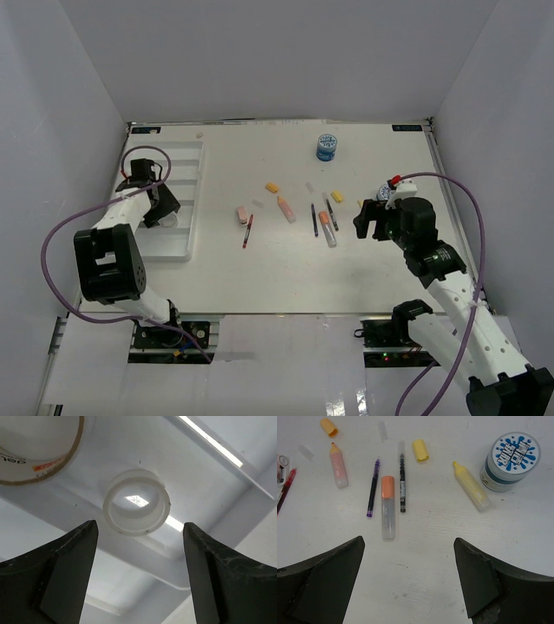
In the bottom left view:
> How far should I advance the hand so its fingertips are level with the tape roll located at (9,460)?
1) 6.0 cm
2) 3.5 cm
2)
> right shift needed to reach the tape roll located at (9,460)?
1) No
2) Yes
1)
